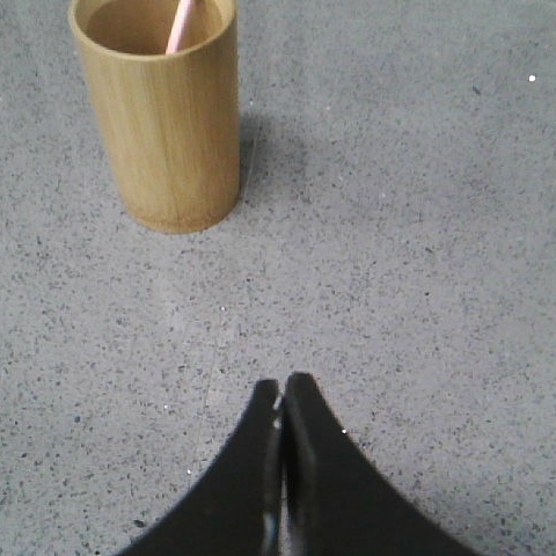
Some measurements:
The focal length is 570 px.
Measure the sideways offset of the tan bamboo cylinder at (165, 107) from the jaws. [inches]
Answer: Left: 2.4in.
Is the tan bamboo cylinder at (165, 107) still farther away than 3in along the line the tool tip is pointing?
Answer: Yep.
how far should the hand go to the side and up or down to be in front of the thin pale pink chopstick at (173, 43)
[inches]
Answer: Left: 2.4in, up: 2.9in.
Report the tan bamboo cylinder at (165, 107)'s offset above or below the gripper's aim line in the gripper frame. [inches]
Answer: Up: 1.8in.
